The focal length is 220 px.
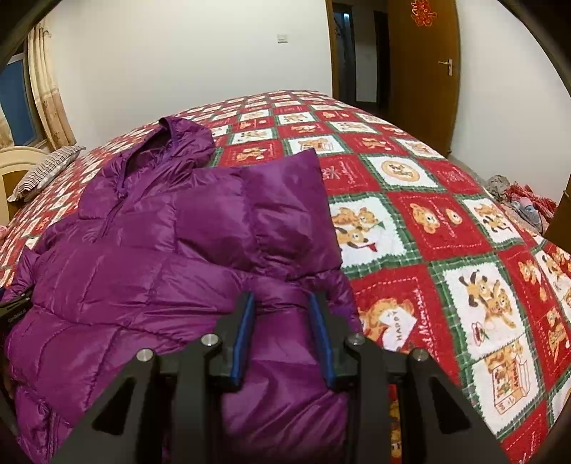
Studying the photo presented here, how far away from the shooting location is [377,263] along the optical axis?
135 mm

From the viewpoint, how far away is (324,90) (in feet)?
4.81

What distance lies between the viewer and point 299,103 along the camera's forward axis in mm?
526

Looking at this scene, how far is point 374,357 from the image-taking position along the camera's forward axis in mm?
63

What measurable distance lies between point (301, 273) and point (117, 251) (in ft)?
0.47

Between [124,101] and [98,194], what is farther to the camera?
[124,101]

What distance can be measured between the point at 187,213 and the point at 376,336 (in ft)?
0.48

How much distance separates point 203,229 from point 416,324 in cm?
14.2

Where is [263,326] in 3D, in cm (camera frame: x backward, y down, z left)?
(-10.3, 4.1, 0.7)

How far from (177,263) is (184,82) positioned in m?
1.63

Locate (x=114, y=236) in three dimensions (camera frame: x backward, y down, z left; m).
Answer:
(-0.156, -0.007, 0.146)

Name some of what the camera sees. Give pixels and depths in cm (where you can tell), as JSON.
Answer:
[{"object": "bedspread", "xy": [428, 232], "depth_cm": 14.8}, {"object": "jacket", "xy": [143, 257], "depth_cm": 13.1}, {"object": "wooden door", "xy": [421, 71]}]

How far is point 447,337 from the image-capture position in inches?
3.53

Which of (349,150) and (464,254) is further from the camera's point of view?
(349,150)

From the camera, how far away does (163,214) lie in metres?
0.16

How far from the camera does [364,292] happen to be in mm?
121

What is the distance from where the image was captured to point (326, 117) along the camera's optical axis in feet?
1.30

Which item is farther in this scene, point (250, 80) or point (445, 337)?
point (250, 80)
